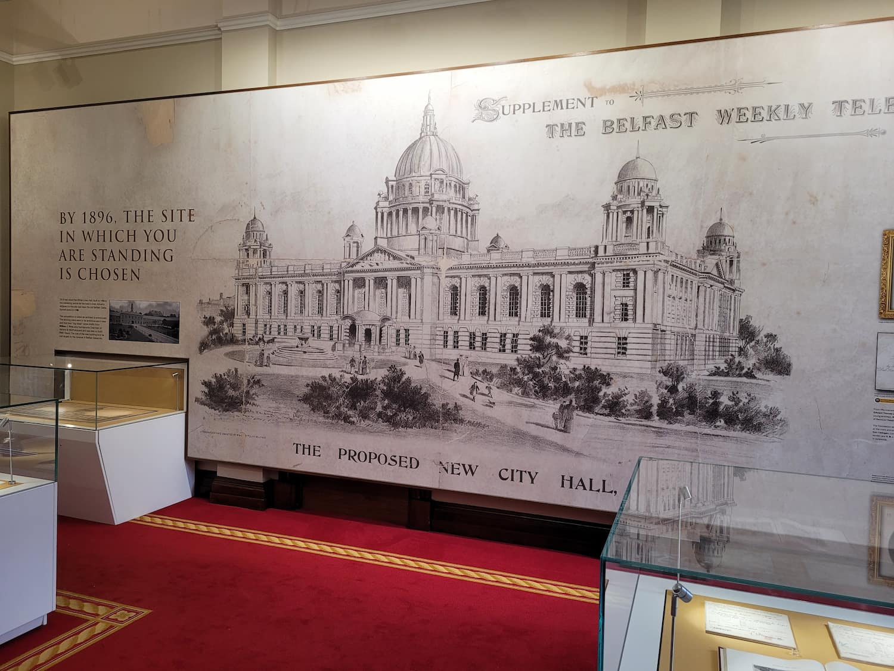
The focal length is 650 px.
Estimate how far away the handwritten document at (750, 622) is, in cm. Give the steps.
Endpoints: (704, 615), (793, 632)
Physical size ≈ 26.6 cm
Apparent size = √((793 - 704)² + (632 - 615)²) = 91 px
Distance = focal length · physical size / apparent size = 650 · 26.6 / 91 = 190.0 cm
